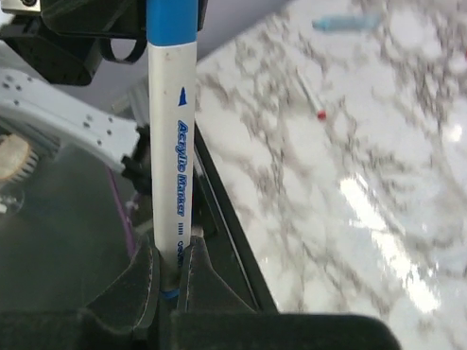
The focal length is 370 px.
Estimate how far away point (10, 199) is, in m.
0.800
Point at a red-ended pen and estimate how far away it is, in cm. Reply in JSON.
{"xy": [315, 103], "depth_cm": 56.6}
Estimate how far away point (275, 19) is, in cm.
67.4
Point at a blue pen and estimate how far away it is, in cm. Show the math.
Location: (365, 21)
Opposite edges: (312, 24), (379, 22)
Apparent size = sqrt((379 - 312)^2 + (24 - 22)^2) = 67 px
Real size ≈ 10.3 cm
Depth = focal length * real size / apparent size = 370 * 10.3 / 67 = 56.9 cm
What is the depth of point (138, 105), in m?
0.748
